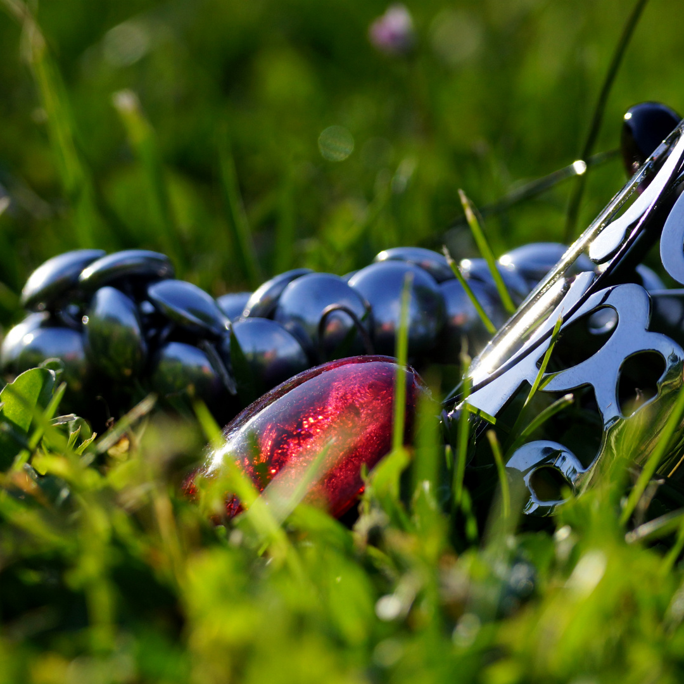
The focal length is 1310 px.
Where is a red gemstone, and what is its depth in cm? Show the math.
Position in the image: (318, 427)
Endpoints: (206, 474), (418, 379)
Span in the image = √((418 − 206)² + (474 − 379)²) = 232 px
Actual span ≈ 2.5 cm
Depth = focal length × actual span / span in the image = 1310 × 2.5 / 232 = 14.1 cm
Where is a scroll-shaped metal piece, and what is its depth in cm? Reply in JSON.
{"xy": [569, 277], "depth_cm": 14.9}
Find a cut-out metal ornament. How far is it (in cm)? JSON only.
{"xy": [620, 346], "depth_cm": 14.1}
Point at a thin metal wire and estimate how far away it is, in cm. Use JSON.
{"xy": [355, 322], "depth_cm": 16.3}
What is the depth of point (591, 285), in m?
0.14
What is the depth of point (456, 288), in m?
0.17
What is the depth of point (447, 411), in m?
0.15
